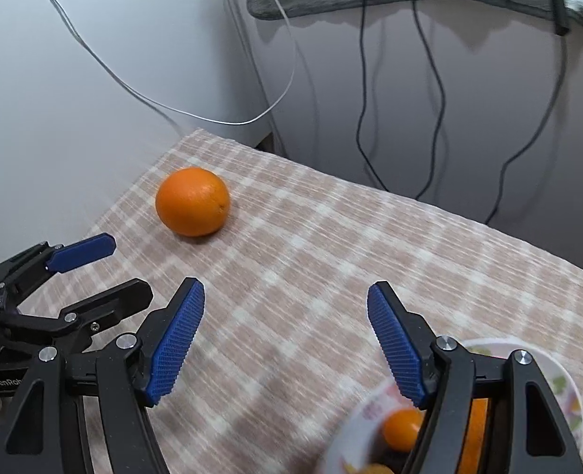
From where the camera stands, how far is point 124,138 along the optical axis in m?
0.33

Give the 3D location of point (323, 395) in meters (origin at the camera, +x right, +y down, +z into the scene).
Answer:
(0.022, 0.108, 0.175)

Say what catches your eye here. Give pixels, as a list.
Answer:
- floral plate (563, 383)

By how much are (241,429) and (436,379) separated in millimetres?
159

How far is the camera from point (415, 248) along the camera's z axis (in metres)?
0.22

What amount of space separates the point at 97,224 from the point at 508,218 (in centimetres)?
61.2

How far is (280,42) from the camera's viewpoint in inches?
14.90

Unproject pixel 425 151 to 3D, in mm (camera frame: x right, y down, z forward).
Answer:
(205, -125, 394)

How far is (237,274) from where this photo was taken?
244 mm

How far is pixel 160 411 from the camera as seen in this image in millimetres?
181

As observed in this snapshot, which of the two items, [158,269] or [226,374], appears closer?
[226,374]

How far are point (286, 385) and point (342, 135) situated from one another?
16.15 inches

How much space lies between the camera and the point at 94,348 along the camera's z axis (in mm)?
219

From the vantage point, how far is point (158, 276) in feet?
0.85

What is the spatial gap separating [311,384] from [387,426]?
0.216 feet

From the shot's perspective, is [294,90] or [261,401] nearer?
[261,401]

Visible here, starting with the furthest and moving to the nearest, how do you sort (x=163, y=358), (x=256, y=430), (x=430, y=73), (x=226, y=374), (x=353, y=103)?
(x=353, y=103), (x=430, y=73), (x=226, y=374), (x=256, y=430), (x=163, y=358)

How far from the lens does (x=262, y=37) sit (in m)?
0.39
